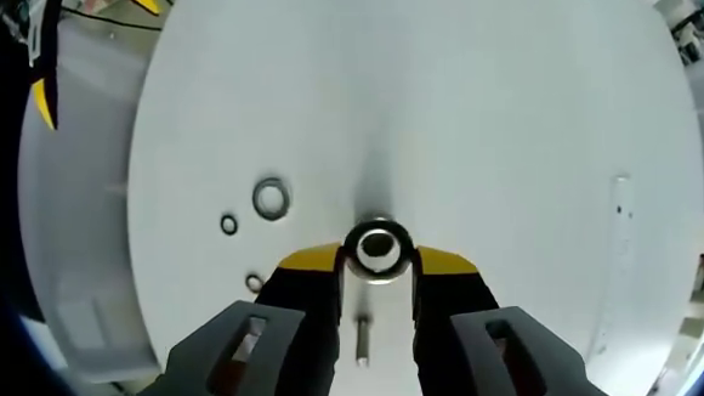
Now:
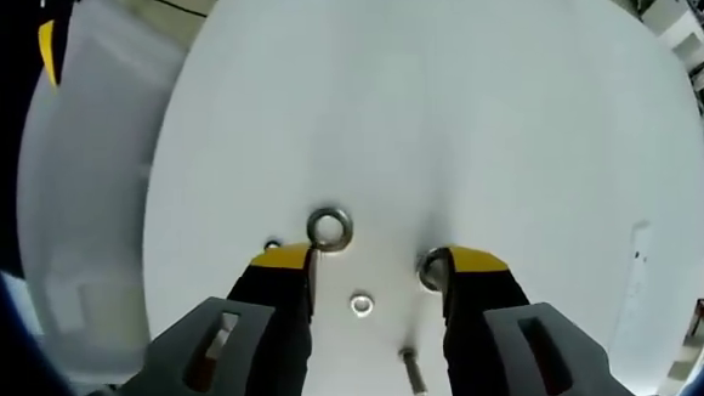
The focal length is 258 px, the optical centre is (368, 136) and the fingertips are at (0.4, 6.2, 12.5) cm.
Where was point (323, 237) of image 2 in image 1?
[266, 208]
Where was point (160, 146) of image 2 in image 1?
[133, 160]
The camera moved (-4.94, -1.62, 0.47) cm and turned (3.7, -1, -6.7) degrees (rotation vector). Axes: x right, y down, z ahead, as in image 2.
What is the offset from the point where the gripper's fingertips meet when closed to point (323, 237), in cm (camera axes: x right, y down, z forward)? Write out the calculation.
Match in image 1: (266, 208)
Lens distortion: too large to triangulate
Depth ≈ 18.3 cm
Right of the camera ≈ -3.4 cm
Down from the camera ≈ 7.7 cm
Offset = (right, down, depth) - fingertips = (-3.4, 7.7, 18.3) - (0.4, 6.2, 12.5) = (-3.8, 1.5, 5.8) cm
Between the fingers? no
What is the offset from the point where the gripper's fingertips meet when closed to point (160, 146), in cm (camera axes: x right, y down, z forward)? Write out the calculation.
Match in image 1: (133, 160)
Lens distortion: too large to triangulate
Depth ≈ 20.3 cm
Right of the camera ≈ -21.4 cm
Down from the camera ≈ 1.0 cm
Offset = (right, down, depth) - fingertips = (-21.4, 1.0, 20.3) - (0.4, 6.2, 12.5) = (-21.8, -5.2, 7.8) cm
Between the fingers? no
